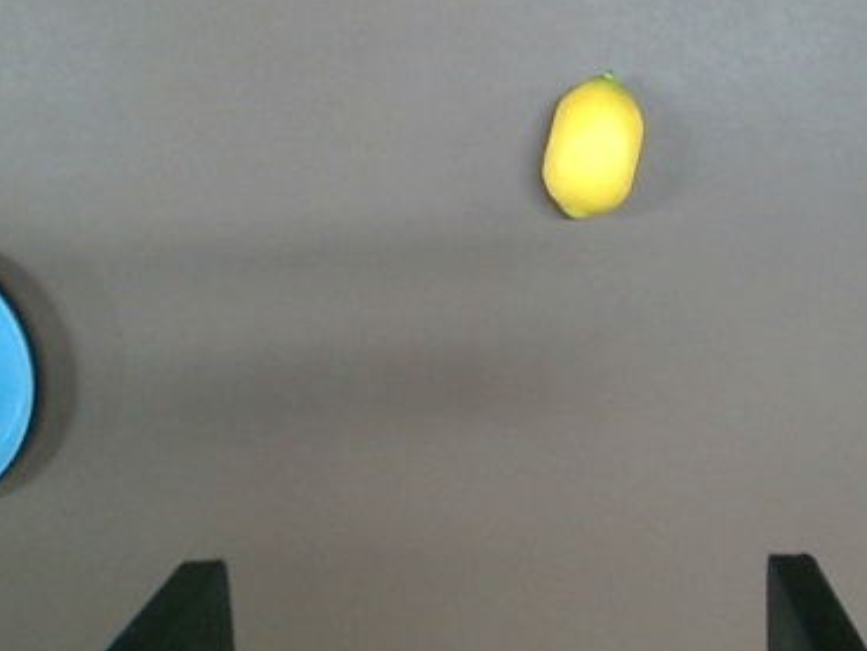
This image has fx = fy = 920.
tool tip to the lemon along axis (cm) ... 40
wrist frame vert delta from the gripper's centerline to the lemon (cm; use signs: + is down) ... -8
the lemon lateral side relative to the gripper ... right
